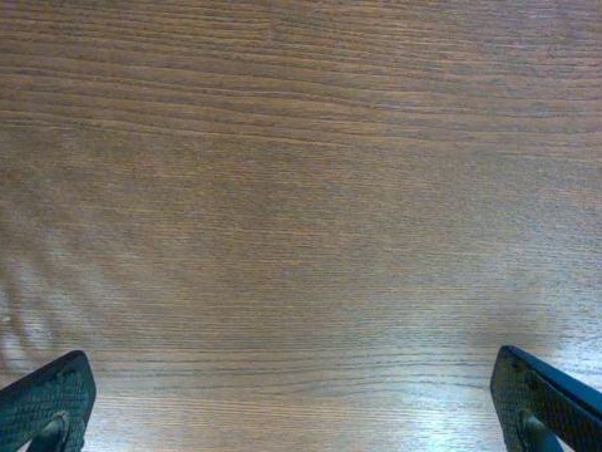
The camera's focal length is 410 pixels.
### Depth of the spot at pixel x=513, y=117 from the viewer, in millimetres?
231 mm

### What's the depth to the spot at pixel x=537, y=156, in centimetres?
23.8 cm

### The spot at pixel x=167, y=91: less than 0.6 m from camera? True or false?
true

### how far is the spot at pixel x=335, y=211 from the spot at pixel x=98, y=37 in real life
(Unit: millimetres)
161 mm

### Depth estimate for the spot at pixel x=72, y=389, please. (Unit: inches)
3.4 in

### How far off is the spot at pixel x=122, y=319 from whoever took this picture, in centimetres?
26.0 cm

